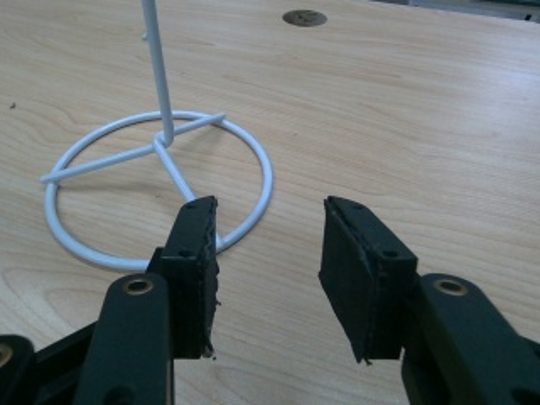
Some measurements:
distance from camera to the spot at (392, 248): 7.9 centimetres.
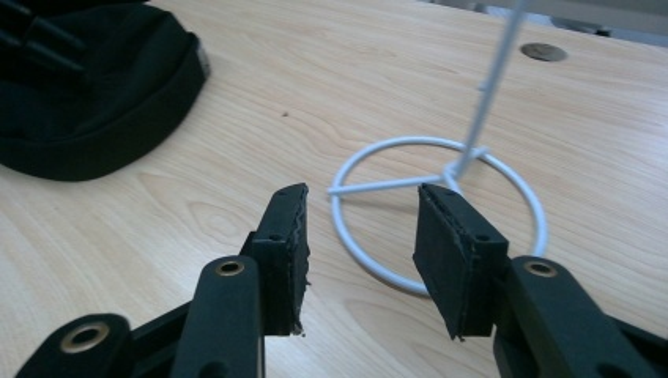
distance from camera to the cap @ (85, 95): 28.4 centimetres.
